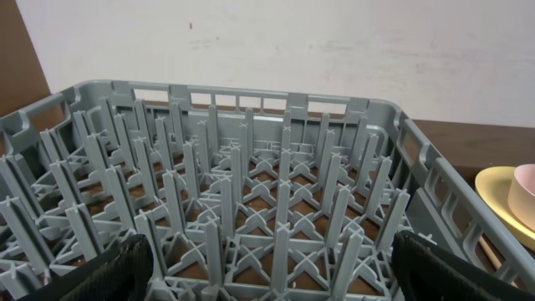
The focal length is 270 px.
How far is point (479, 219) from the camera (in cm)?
21.3
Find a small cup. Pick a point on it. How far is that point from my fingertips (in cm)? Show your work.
Where the fingertips would meet: at (266, 247), depth ~ 9.5 cm
Small cup: at (521, 199), depth ~ 32.8 cm
Forward = object depth - fingertip depth = 32.8 - 9.5 = 23.3 cm
Right of the fingertips ~ 30.8 cm
Down from the fingertips ~ 2.5 cm
Distance = sqrt(forward**2 + right**2 + down**2) = sqrt(23.3**2 + 30.8**2 + 2.5**2) = 38.7 cm
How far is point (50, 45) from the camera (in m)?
0.58
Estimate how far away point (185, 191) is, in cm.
34.8
